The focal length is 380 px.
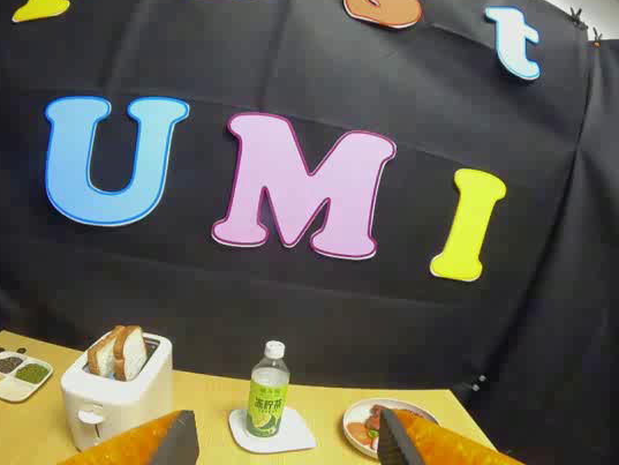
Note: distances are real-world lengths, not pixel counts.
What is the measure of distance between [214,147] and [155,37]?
37.0 centimetres

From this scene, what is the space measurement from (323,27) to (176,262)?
29.03 inches

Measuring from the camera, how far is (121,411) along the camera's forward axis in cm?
40.3

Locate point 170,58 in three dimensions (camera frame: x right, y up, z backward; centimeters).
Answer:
(-31.9, 47.9, -76.0)

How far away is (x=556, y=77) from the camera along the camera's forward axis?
0.898m

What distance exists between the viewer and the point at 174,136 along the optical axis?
788 mm

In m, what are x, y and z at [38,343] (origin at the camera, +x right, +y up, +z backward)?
(-0.718, -0.316, -0.771)

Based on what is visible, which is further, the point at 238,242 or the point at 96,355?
the point at 238,242

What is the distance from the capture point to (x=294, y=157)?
2.730 feet

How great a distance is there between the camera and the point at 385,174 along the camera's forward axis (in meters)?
0.867

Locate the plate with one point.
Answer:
[380,424]

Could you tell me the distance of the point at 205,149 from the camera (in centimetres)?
80.2

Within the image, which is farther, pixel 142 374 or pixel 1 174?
pixel 1 174

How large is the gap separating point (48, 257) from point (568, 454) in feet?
5.071

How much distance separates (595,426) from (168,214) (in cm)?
129.4

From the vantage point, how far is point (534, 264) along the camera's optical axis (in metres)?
0.963

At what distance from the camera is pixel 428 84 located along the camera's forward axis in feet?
2.798

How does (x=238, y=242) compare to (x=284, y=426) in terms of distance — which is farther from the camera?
(x=238, y=242)
